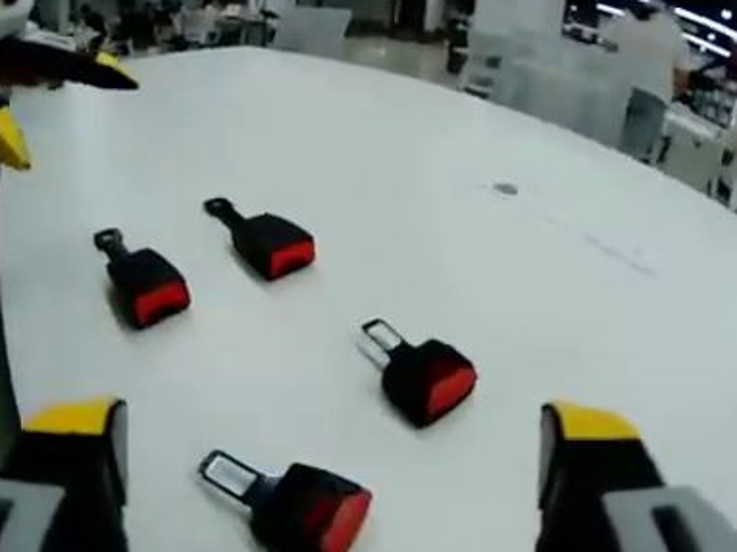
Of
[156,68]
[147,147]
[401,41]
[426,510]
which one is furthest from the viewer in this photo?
[401,41]

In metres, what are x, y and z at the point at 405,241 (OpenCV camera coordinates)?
(0.037, -0.035, 0.412)

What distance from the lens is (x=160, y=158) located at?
0.51 m

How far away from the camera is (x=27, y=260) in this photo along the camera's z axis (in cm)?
29.4

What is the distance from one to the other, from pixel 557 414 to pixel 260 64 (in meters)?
1.43

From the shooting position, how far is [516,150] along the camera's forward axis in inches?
28.80

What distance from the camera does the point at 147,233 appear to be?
14.28 inches

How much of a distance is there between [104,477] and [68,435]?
0.01 meters

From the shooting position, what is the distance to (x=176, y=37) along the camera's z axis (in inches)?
172.89

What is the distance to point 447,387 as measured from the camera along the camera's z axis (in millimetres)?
238

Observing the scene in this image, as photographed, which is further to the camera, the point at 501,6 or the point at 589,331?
the point at 501,6

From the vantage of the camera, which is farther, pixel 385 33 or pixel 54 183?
pixel 385 33

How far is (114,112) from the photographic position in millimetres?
694

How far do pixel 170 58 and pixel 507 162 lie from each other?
1.41 meters

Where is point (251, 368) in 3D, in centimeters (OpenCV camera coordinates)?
(-7.7, 6.3, 25.9)

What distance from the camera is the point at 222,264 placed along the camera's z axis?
341 mm

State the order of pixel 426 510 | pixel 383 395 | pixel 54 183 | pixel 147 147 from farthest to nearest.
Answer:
pixel 147 147 → pixel 54 183 → pixel 383 395 → pixel 426 510

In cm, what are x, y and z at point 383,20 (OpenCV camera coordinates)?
(33.8, -378.1, 519.8)

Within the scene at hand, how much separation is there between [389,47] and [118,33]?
368.2cm

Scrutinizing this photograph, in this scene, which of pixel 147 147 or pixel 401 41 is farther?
pixel 401 41

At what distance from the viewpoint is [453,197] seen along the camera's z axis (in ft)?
1.69

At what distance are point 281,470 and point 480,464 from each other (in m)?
0.12

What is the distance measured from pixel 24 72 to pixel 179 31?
18.606 feet
